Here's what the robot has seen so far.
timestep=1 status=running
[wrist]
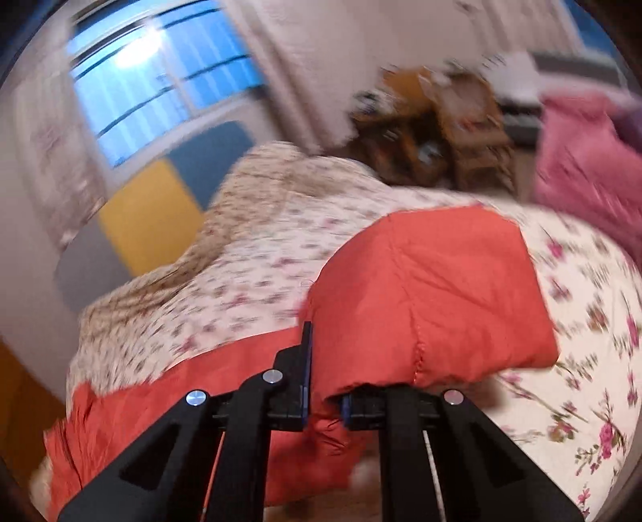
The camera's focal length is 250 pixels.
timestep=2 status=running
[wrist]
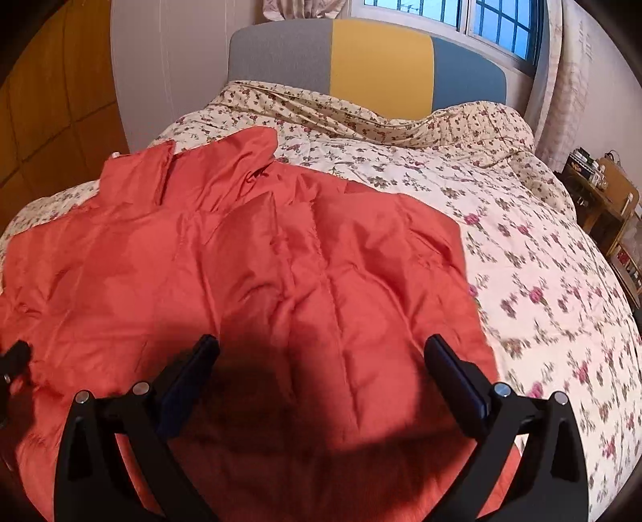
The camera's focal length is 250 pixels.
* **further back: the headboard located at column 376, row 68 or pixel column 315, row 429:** the headboard located at column 376, row 68
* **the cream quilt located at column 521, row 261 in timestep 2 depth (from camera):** 8.6 in
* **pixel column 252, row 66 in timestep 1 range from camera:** 48.3 in
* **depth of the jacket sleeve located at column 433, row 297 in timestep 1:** 3.5 in
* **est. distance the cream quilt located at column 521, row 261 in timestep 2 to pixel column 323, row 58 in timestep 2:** 34.2 in
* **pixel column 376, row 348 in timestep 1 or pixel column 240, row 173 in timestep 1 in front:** pixel column 376, row 348 in timestep 1
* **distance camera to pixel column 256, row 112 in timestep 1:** 46.6 in
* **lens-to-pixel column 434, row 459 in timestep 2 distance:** 3.2 in
